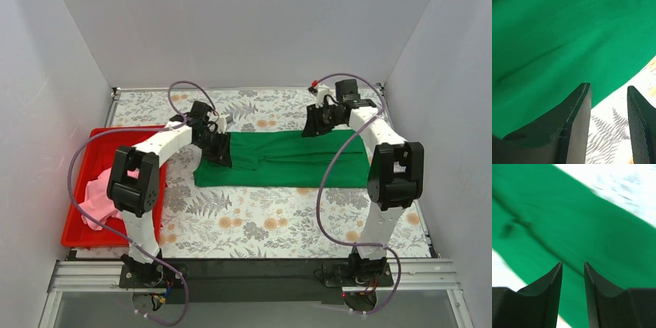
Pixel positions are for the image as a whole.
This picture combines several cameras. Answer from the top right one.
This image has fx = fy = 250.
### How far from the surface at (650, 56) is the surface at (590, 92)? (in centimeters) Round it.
about 8 cm

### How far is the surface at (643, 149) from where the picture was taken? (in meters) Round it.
about 0.07 m

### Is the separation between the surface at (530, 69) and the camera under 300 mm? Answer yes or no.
yes

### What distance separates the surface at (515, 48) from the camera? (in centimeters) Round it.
about 17 cm

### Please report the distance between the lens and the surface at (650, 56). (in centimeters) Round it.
about 21 cm

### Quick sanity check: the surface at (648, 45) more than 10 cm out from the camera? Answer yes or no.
yes

